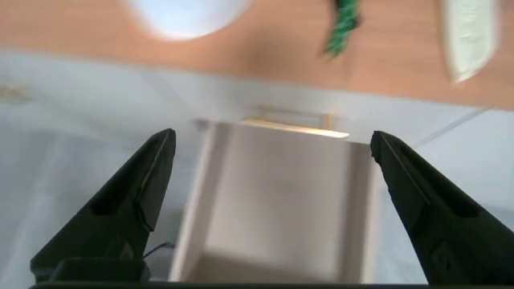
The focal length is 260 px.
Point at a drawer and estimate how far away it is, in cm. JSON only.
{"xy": [279, 223], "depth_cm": 60.3}
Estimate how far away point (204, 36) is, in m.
0.282
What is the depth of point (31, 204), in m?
1.066
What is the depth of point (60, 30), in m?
0.309
